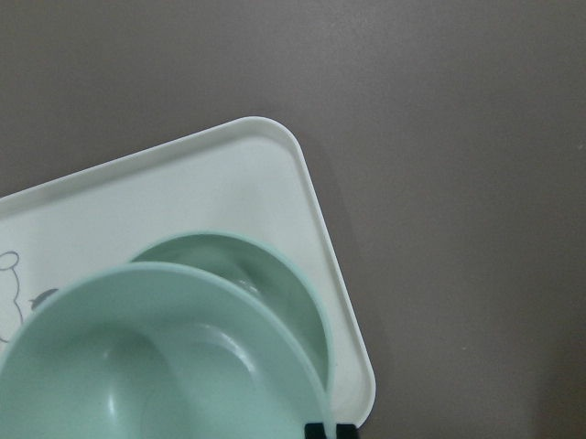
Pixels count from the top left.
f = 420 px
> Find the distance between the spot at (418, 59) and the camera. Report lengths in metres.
0.295 m
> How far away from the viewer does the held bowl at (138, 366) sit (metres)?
0.210 m
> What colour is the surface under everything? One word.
Grey
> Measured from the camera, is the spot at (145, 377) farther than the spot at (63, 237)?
nope
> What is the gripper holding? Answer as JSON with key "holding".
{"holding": "pale green bowl"}
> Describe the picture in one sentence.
A pale green bowl is held close to the camera above another pale green bowl on a white tray with line drawings, which lies on a grey surface.
